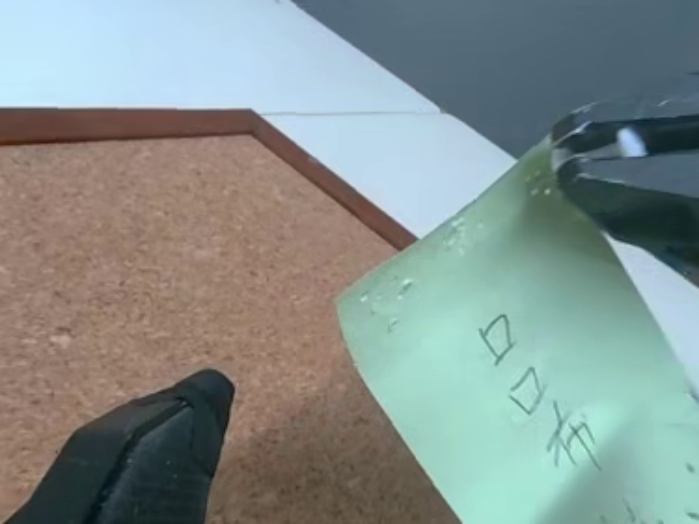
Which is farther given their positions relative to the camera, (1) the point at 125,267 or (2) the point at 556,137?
(1) the point at 125,267

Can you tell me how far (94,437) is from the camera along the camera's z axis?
0.075 meters

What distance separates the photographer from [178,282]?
0.217 m

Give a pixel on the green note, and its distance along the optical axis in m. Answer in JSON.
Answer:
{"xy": [537, 427], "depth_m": 0.115}

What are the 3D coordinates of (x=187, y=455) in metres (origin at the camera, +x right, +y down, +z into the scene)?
(-0.019, 0.023, 0.086)

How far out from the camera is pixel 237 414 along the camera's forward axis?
181 millimetres

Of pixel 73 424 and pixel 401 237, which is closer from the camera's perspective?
pixel 73 424

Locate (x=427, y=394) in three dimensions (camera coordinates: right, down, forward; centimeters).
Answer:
(1.3, 2.2, 11.9)

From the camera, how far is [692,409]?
11.3 centimetres

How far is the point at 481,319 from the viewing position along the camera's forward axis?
0.121m

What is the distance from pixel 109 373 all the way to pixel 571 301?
109mm

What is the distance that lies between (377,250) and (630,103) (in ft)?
0.629

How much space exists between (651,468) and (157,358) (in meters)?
0.121

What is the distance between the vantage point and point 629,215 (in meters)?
0.106

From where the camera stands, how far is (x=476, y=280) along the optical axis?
12.4cm

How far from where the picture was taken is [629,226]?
107 millimetres

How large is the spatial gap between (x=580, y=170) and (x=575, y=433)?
0.042m

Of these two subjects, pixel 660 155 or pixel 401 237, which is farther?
pixel 401 237
